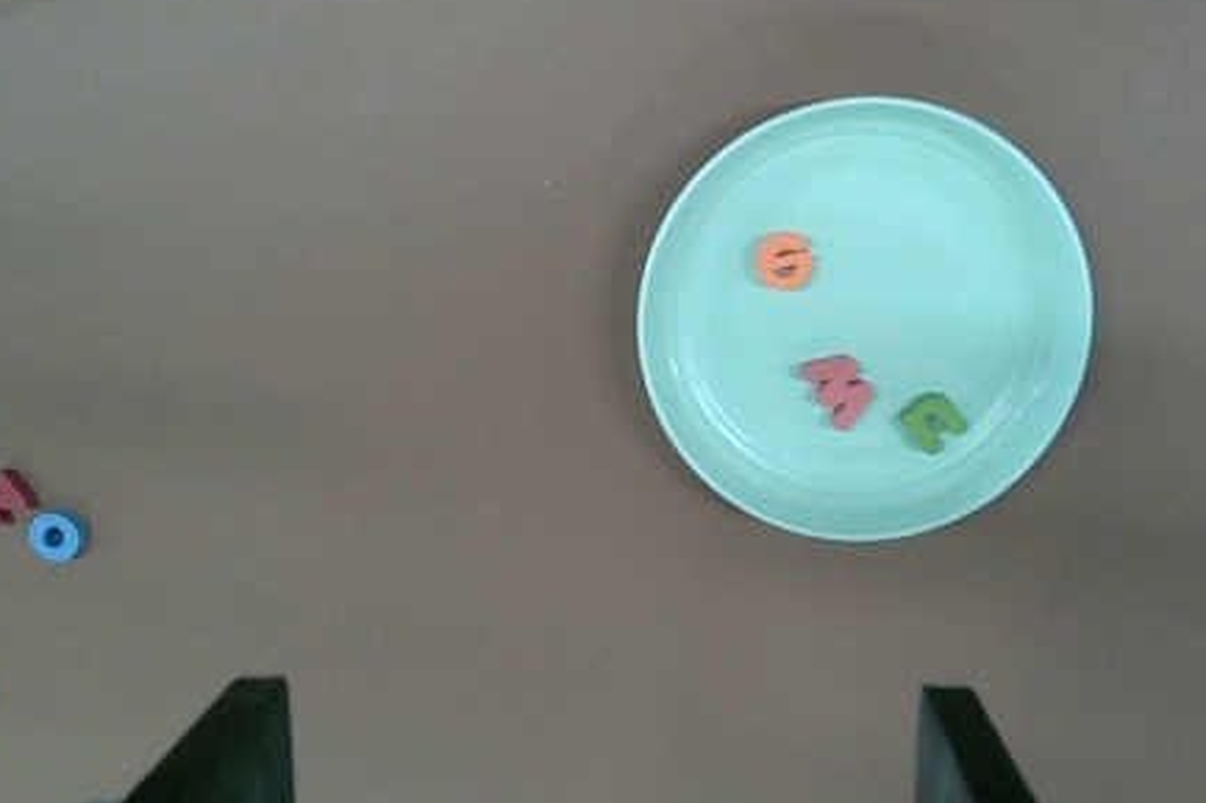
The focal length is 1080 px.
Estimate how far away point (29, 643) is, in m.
0.54
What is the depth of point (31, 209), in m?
0.50
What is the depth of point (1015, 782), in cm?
12.2
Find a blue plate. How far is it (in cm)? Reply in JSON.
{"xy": [946, 279], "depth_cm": 48.5}
